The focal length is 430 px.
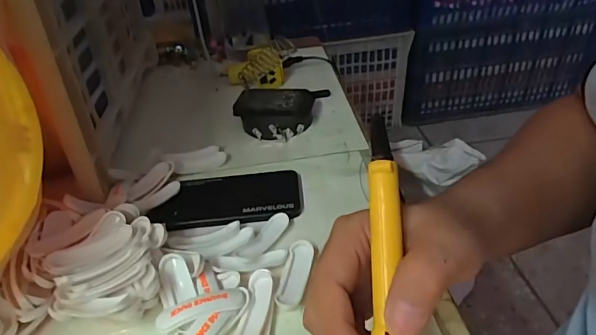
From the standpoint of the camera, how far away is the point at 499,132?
162.9 centimetres

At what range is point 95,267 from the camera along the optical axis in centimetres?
36.1

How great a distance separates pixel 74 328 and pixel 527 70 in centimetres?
177.7

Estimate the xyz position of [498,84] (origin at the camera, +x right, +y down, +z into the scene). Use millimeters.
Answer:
(778, -323, 1681)

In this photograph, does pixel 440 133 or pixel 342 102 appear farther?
pixel 440 133

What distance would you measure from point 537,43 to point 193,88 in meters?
1.437

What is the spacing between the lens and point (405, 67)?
156.5 centimetres

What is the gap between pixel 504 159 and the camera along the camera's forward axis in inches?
12.89

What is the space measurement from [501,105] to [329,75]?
1326 millimetres

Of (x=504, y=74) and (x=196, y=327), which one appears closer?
(x=196, y=327)

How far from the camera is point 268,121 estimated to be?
570mm

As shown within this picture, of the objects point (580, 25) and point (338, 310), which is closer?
point (338, 310)

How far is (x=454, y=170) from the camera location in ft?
2.658

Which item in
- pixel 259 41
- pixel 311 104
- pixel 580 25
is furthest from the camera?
pixel 580 25

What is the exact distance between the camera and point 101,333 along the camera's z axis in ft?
1.173

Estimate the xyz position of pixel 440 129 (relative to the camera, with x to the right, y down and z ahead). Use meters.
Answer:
(0.573, -0.154, 1.740)

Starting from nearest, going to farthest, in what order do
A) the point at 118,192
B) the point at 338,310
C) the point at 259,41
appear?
the point at 338,310 → the point at 118,192 → the point at 259,41

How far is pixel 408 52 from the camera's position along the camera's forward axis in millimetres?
1525

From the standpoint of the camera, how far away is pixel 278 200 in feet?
1.503

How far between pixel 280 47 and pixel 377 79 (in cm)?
89.2

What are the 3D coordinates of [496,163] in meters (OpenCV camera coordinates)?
(0.150, -0.003, 0.328)

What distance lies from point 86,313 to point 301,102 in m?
0.366

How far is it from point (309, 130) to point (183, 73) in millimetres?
309
